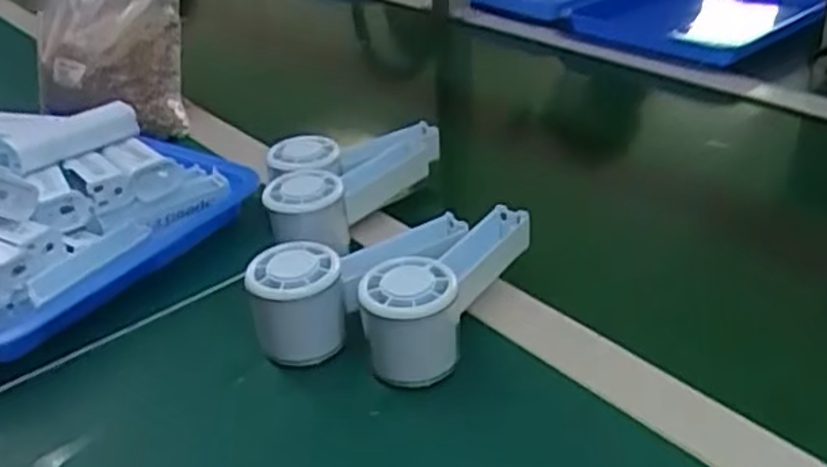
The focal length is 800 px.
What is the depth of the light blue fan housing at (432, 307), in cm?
50.1
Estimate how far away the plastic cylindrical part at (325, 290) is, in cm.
50.8
